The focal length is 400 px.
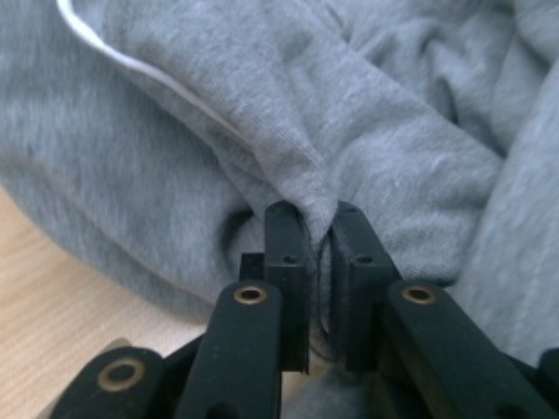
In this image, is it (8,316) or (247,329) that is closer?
(247,329)

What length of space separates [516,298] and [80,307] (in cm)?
13.0

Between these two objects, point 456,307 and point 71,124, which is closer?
point 456,307

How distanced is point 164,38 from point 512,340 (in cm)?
10.0

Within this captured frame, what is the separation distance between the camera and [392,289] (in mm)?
72

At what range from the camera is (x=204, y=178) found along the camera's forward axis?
4.01 inches

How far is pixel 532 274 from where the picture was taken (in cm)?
8.5

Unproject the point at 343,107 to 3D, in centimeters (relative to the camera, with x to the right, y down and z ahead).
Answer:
(1.9, -3.0, 11.5)

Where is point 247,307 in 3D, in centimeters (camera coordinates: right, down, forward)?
(-0.5, 1.7, 6.7)

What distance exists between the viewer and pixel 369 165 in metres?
0.11

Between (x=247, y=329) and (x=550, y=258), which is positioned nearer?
(x=247, y=329)

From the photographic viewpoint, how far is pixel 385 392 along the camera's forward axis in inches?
2.69

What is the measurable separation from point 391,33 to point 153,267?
120mm

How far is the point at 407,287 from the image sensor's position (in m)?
0.07

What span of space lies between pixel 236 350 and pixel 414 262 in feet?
0.18

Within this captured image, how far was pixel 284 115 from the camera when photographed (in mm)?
92

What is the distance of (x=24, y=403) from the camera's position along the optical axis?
0.399ft
